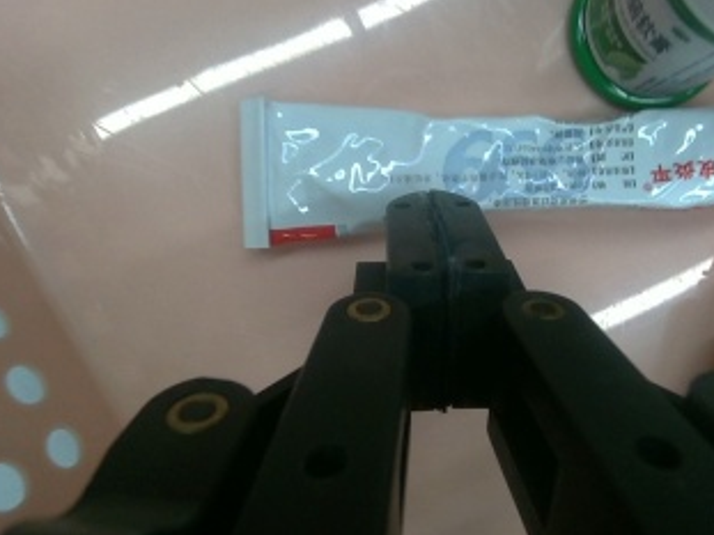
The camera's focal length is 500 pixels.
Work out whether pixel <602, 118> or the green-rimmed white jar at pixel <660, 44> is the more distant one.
pixel <602, 118>
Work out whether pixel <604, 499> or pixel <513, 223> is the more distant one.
pixel <513, 223>
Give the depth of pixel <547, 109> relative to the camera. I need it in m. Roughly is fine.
0.12 m
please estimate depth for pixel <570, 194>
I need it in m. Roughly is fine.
0.10 m
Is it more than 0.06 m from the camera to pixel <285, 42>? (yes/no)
yes
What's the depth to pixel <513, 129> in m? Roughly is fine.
0.11 m
